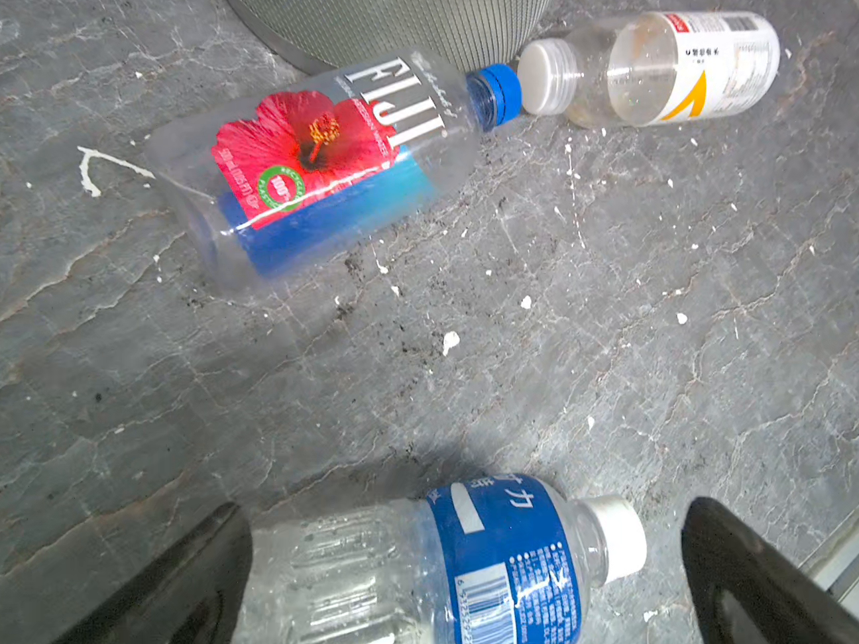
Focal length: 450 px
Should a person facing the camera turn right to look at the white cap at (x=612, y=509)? No
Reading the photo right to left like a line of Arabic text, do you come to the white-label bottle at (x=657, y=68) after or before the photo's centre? Before
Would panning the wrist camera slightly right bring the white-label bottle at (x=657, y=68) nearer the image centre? Yes
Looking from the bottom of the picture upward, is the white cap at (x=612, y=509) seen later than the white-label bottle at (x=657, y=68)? No
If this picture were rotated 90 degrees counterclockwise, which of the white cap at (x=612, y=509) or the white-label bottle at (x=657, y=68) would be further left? The white-label bottle
